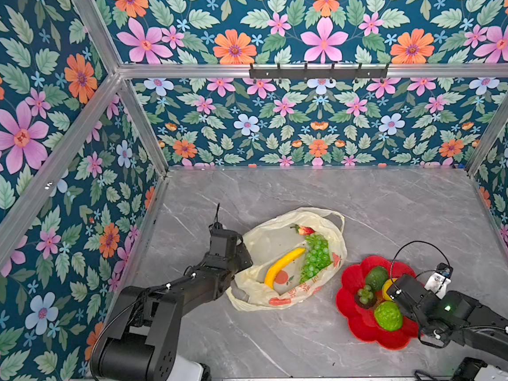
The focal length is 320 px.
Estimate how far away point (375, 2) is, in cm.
82.1
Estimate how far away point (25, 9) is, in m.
0.660
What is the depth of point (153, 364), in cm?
44.3
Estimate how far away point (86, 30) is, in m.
0.842
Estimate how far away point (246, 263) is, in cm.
86.6
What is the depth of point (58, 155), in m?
0.715
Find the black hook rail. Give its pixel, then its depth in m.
(360, 74), 0.930 m
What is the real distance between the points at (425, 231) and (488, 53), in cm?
55.4
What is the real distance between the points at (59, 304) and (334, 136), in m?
0.927
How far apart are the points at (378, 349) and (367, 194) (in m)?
0.522
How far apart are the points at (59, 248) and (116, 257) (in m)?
0.236
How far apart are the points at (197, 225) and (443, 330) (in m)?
0.791
